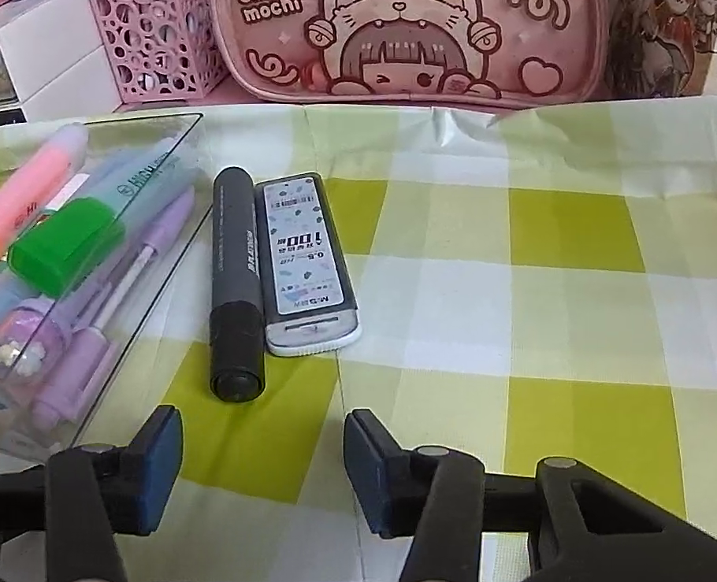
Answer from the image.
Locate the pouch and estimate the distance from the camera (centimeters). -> 415,12, 28.7 centimeters
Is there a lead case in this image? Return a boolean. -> true
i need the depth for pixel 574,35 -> 28.3 centimeters
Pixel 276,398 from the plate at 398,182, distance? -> no plate visible
